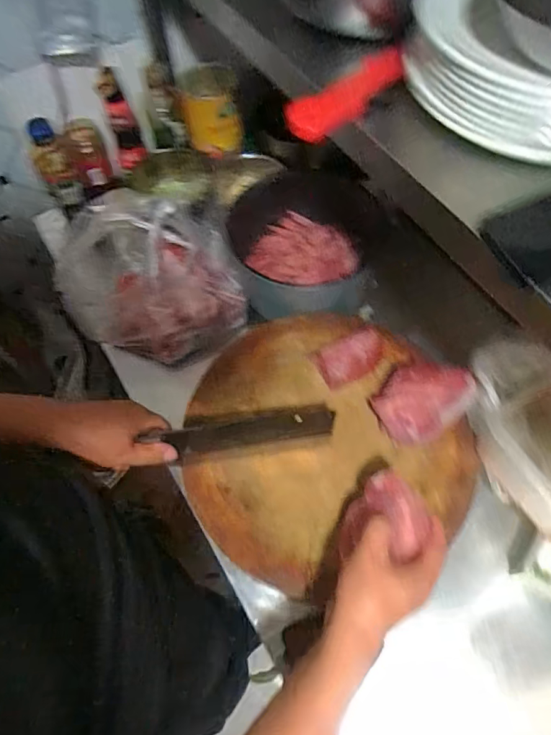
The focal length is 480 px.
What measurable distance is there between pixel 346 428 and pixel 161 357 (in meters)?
0.31

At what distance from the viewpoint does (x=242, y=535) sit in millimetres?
563

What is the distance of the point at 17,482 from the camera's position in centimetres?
59.9

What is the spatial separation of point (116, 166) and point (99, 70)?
0.15 m

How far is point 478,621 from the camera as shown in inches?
27.41

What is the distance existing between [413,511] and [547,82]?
0.38 meters

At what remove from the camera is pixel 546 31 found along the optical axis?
292mm

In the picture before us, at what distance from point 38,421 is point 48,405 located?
1.8 cm

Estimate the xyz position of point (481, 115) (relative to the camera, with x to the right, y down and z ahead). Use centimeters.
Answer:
(14.9, -18.2, 34.5)

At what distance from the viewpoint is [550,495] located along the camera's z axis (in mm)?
538

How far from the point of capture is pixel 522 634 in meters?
0.67

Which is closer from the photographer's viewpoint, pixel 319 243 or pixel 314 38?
pixel 314 38

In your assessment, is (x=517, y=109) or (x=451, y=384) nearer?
(x=517, y=109)

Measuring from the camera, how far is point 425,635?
70.8 cm

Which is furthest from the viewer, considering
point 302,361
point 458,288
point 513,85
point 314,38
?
point 458,288

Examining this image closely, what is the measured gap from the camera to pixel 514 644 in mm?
670

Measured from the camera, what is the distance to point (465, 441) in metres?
0.60

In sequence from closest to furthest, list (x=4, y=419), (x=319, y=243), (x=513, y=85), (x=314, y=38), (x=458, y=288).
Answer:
(x=513, y=85) → (x=4, y=419) → (x=314, y=38) → (x=319, y=243) → (x=458, y=288)

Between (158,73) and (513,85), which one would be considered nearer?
(513,85)

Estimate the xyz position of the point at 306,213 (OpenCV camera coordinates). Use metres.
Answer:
(0.054, -0.267, 0.825)

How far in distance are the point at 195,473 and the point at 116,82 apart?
670 mm

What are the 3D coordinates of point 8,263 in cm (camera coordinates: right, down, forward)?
(-60.4, -23.5, 107.8)

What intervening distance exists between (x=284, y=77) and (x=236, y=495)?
1.850 ft
